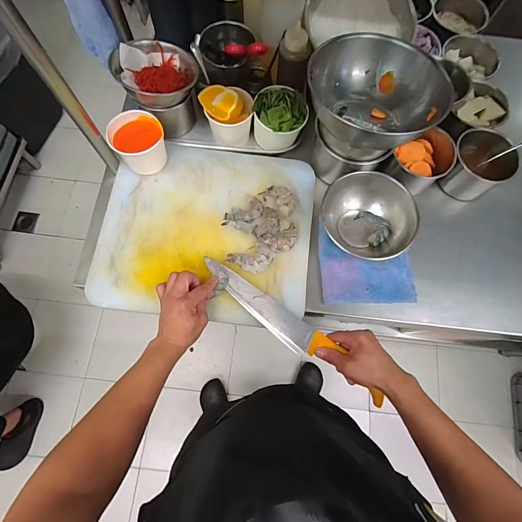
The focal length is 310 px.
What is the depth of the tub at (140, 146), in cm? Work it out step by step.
Edge pixels: (137, 109), (137, 174)
Physical span across the line of sight ≈ 12.2 cm
Span in pixels = 174 − 109 = 65 px
Distance from the camera = focal length × physical span / span in pixels = 310 × 12.2 / 65 = 58.2 cm
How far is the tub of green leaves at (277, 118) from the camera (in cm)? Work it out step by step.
Edge pixels: (280, 85), (280, 151)
Physical span across the line of sight ≈ 13.3 cm
Span in pixels = 151 − 85 = 66 px
Distance from the camera = focal length × physical span / span in pixels = 310 × 13.3 / 66 = 62.5 cm
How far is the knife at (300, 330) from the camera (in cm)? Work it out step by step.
Edge pixels: (211, 273), (383, 394)
Physical span across the line of sight ≈ 35.6 cm
Span in pixels = √((383 − 211)² + (394 − 273)²) = 210 px
Distance from the camera = focal length × physical span / span in pixels = 310 × 35.6 / 210 = 52.6 cm
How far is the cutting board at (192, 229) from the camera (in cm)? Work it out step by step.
Edge pixels: (99, 233), (310, 233)
Physical span across the line of sight ≈ 39.3 cm
Span in pixels = 310 − 99 = 211 px
Distance from the camera = focal length × physical span / span in pixels = 310 × 39.3 / 211 = 57.7 cm
